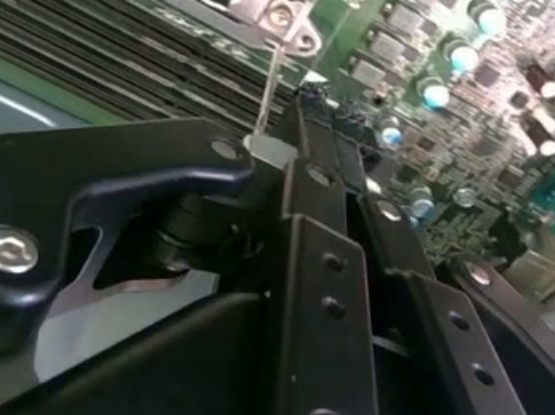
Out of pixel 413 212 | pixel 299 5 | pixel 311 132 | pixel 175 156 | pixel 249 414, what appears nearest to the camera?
pixel 249 414

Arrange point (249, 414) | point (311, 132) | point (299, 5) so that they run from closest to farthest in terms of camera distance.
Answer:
point (249, 414) → point (311, 132) → point (299, 5)

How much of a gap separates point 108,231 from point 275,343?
34 millimetres

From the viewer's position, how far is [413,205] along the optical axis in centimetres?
22.9

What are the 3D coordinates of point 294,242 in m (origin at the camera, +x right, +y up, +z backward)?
(0.002, -0.005, -0.093)

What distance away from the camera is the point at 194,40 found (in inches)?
8.00

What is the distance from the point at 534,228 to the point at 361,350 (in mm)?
186

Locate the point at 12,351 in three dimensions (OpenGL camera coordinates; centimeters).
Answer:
(-3.0, -1.6, -7.2)

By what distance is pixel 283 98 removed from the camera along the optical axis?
21.3 cm

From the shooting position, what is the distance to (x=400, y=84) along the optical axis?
0.696ft

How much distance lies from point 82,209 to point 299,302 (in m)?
0.03

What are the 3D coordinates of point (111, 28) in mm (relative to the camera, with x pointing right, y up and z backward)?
(-53, 58, -200)

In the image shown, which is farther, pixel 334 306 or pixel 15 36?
pixel 15 36

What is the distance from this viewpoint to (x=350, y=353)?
0.253ft

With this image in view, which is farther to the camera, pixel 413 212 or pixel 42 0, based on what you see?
pixel 413 212

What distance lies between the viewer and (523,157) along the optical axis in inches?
8.96

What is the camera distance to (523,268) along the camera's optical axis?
0.22 meters

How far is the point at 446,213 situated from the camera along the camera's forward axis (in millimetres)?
242

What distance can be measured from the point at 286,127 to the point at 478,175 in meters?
0.11

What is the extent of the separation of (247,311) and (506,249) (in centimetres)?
16.8

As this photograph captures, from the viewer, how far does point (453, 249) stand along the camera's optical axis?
0.25 m

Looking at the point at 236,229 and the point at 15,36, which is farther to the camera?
the point at 15,36

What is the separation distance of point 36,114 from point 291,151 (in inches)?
4.59
